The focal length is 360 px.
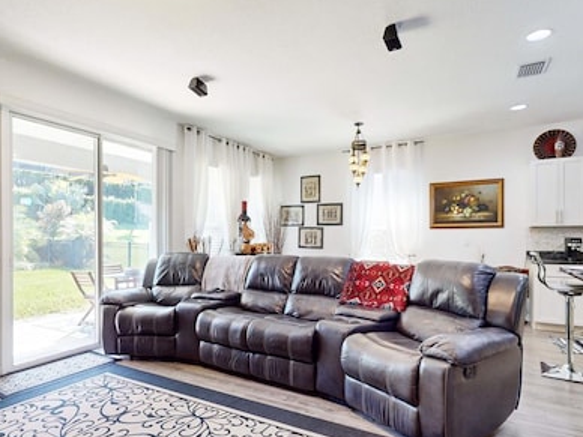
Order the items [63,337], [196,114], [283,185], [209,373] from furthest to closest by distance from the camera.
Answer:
[283,185] > [196,114] > [63,337] > [209,373]

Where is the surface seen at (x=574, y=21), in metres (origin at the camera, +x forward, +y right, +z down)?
(2.63, 1.97, -1.36)

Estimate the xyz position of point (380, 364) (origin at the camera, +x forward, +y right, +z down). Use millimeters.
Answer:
(2190, 545, 893)

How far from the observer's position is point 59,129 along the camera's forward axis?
3.68 metres

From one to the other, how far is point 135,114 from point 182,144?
76 centimetres

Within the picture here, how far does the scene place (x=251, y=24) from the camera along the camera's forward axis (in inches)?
106

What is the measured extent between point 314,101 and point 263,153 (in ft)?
8.43

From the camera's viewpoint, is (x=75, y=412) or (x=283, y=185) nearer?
(x=75, y=412)

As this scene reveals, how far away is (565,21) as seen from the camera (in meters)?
2.63

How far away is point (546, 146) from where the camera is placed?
5029mm

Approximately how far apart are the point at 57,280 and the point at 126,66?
2.21 meters

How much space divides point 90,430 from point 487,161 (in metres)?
5.64

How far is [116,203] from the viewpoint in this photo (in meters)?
4.18

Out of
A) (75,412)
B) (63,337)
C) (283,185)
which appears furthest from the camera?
(283,185)

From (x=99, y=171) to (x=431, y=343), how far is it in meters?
3.65

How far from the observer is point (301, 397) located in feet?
8.85

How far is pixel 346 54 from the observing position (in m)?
3.14

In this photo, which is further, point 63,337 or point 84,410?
point 63,337

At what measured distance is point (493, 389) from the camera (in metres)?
2.10

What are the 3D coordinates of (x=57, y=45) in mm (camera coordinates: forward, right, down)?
(2990, -1880, -1381)

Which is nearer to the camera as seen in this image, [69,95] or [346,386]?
[346,386]

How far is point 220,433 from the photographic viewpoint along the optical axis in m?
2.15

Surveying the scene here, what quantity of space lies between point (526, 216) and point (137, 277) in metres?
5.25
